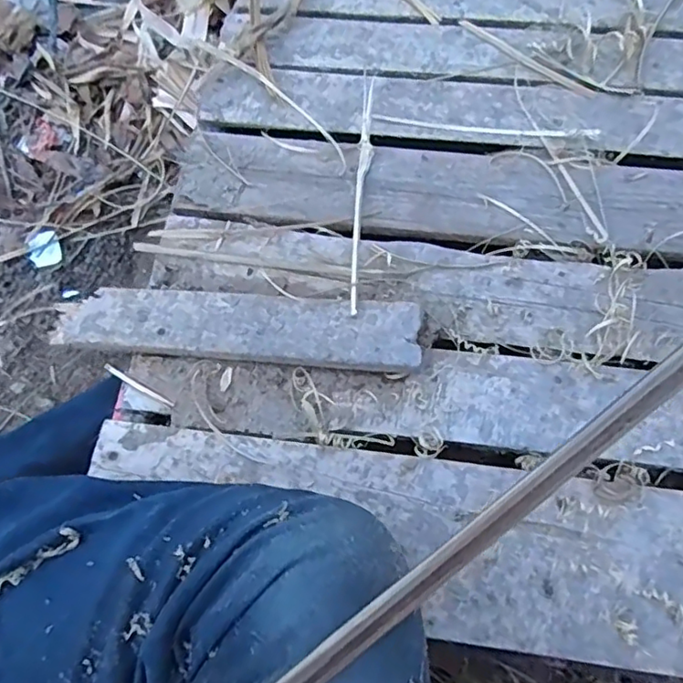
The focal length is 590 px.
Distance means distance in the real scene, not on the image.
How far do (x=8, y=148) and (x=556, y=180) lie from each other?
86.4 centimetres

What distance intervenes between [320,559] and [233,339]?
0.222 m

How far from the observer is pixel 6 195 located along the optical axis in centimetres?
92.9

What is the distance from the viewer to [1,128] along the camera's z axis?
3.138 feet

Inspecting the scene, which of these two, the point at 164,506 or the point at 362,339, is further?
the point at 362,339

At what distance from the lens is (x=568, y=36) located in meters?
0.603

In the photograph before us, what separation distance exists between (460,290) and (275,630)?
31.1 cm

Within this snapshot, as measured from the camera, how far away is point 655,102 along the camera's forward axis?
1.870 ft

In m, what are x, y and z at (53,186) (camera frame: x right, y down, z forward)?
(-0.458, -0.246, 0.934)

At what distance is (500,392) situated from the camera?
46.1 cm

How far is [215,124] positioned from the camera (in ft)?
1.913

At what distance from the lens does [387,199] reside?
53.2cm

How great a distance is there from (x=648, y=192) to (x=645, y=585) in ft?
1.102

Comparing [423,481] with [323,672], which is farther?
[423,481]

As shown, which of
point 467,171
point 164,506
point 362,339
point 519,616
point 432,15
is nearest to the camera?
point 164,506

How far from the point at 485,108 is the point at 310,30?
0.209m

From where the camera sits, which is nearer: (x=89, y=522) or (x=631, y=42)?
(x=89, y=522)

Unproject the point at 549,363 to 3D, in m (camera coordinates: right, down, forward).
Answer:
(0.166, 0.018, 0.467)

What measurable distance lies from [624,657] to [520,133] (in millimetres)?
439

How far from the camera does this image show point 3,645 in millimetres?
335

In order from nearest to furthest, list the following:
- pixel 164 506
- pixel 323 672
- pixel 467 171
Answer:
pixel 323 672
pixel 164 506
pixel 467 171

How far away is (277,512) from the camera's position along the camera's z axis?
1.008ft

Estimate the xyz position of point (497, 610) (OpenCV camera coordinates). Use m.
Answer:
(0.105, 0.181, 0.397)
